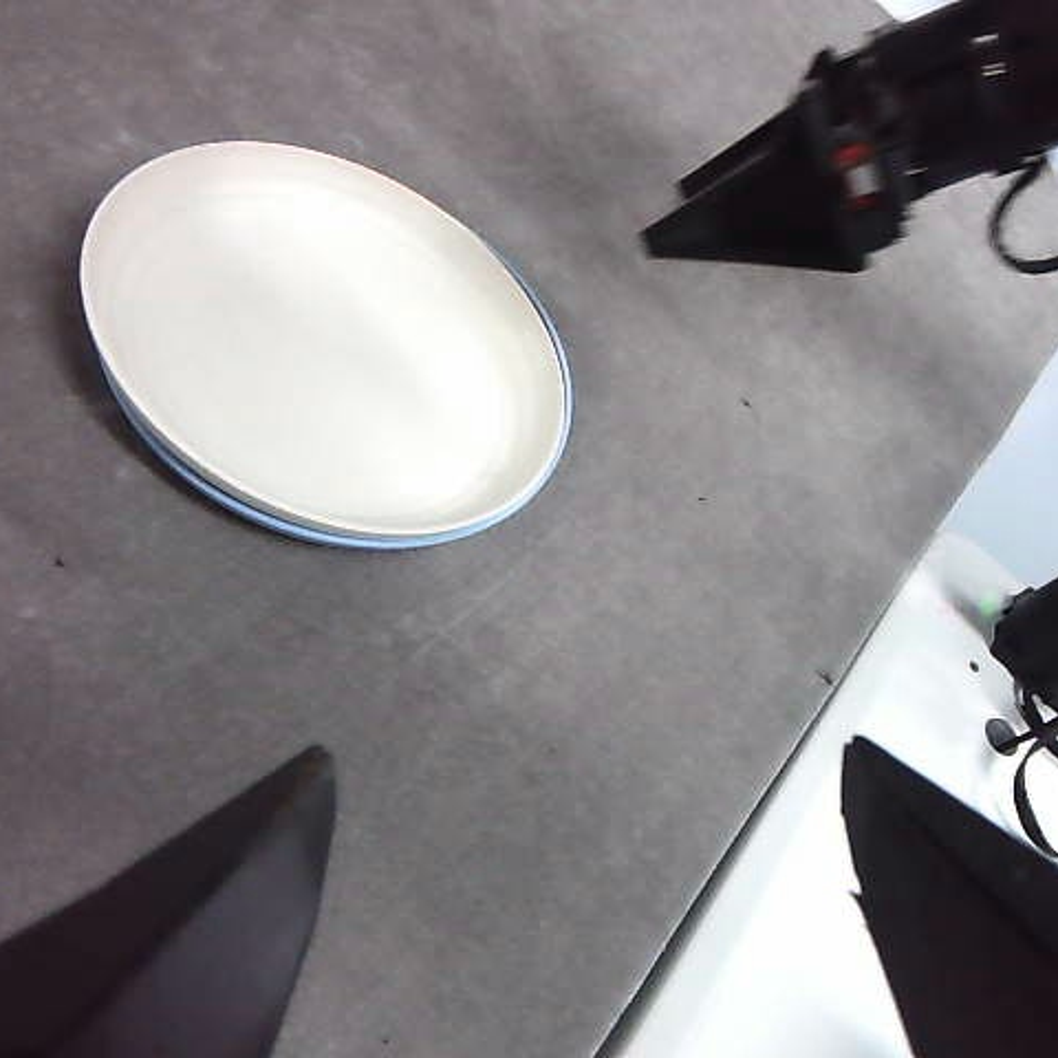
Width across the white plate, please. Report lengths in inches.
8 in
I'd like the distance from the camera to the white plate. Report lengths in inches.
18 in
